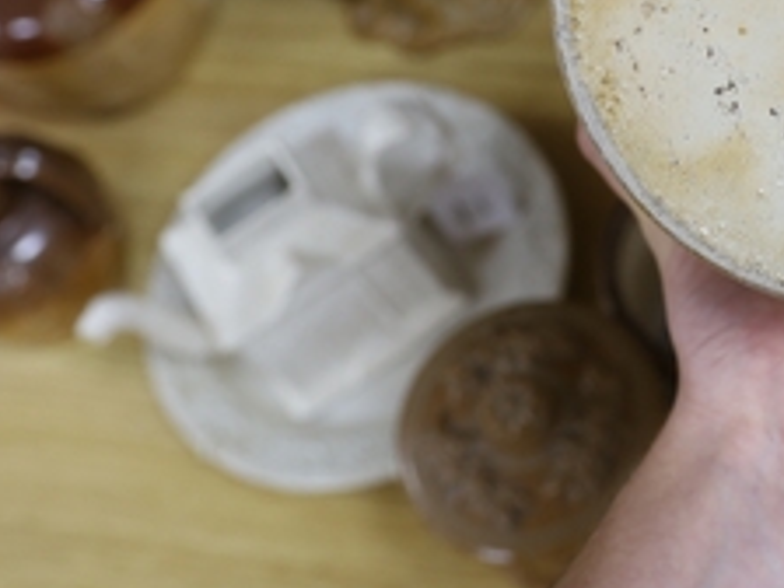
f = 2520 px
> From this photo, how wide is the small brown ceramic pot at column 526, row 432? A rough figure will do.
~9 cm
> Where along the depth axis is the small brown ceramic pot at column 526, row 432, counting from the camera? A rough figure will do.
~83 cm
